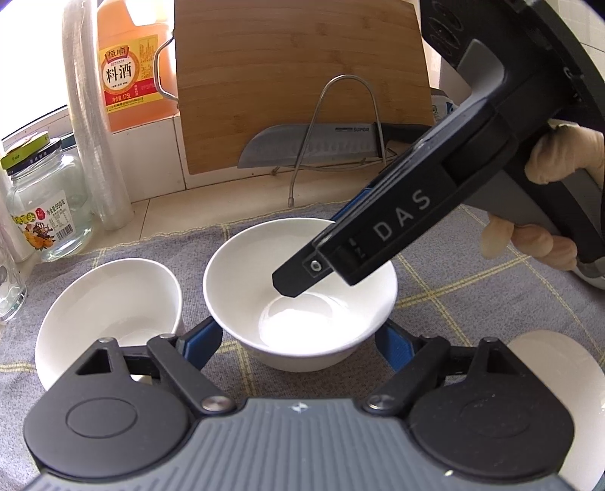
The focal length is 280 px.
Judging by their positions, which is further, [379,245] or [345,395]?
[345,395]

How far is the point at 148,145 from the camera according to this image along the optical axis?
317 millimetres

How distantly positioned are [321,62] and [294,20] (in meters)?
0.067

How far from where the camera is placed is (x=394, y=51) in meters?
0.308

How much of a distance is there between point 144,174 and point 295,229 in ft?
0.880

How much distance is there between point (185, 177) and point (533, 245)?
392 millimetres

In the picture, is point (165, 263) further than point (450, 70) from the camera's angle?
No

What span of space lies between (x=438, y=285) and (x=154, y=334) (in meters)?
0.232

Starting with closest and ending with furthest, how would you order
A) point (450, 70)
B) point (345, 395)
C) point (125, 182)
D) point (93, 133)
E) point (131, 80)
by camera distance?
1. point (345, 395)
2. point (93, 133)
3. point (131, 80)
4. point (125, 182)
5. point (450, 70)

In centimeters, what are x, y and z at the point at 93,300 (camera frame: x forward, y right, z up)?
(16.0, -14.6, -3.3)

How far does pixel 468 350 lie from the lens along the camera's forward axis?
9.0cm

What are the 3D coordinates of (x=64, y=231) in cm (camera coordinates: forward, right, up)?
(24.3, -27.3, 2.6)

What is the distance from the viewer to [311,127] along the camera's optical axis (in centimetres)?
29.3

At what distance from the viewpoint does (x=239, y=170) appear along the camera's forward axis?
15.20 inches

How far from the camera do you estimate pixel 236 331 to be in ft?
0.490

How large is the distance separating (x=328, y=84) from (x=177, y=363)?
0.977 ft

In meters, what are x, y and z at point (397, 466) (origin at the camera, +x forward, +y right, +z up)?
(0.037, 0.017, -0.037)

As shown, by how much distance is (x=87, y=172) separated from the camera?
0.821 ft

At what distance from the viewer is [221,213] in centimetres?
31.8

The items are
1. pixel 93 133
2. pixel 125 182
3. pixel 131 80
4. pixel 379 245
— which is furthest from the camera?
pixel 125 182

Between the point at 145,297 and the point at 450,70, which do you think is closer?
the point at 145,297

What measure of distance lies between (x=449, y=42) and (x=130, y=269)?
23.7cm

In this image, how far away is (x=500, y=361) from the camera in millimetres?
73
